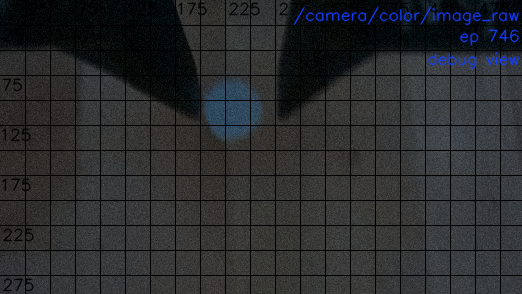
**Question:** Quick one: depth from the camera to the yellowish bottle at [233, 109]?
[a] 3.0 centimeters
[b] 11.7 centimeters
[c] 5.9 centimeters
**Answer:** [b] 11.7 centimeters

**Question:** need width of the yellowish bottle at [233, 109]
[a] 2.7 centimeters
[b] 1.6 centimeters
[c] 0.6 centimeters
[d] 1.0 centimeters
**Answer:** [a] 2.7 centimeters

